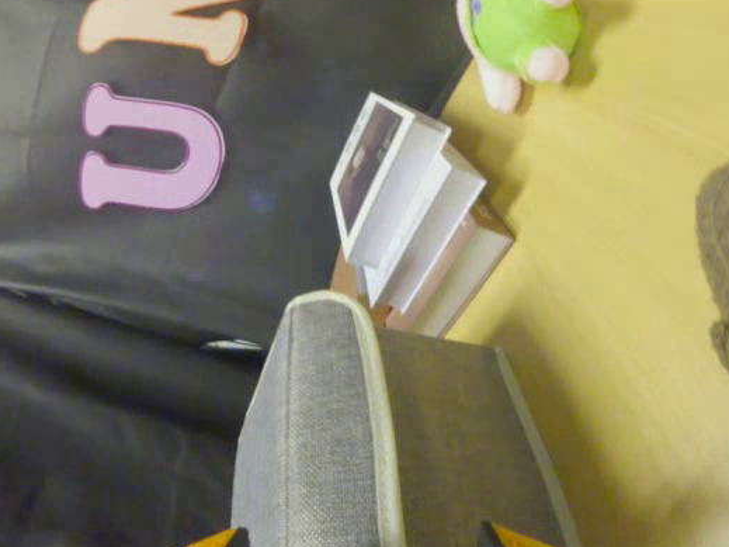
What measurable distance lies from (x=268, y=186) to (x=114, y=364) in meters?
0.56

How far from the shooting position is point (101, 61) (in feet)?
2.29

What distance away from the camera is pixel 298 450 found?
18.2 cm

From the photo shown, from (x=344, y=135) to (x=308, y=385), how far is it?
741 millimetres

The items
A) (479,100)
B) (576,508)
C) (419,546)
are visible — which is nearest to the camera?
(419,546)

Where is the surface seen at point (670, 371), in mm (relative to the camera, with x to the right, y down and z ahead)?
(176, 56, 217)

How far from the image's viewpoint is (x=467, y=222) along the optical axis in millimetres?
394

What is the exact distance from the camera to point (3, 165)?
806 millimetres

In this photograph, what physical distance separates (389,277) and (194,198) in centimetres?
65.9

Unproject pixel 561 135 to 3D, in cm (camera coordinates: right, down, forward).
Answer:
(17.0, -14.7, 36.8)

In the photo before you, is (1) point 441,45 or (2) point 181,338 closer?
(1) point 441,45

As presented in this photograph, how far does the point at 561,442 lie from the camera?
0.901 ft

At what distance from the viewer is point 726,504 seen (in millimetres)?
146

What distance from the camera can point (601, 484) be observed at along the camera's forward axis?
0.746ft

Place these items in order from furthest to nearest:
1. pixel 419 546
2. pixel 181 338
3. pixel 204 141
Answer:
pixel 181 338 > pixel 204 141 > pixel 419 546

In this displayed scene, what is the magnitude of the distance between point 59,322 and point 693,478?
47.06 inches

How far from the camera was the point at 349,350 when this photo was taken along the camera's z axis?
0.736ft

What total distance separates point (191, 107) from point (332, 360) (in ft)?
2.56

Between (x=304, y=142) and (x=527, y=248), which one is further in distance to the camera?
(x=304, y=142)

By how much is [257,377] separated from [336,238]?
406mm

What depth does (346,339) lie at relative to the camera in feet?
0.76

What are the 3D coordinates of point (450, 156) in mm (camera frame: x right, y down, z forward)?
(76, -124, 404)

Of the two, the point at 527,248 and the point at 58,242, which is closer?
the point at 527,248
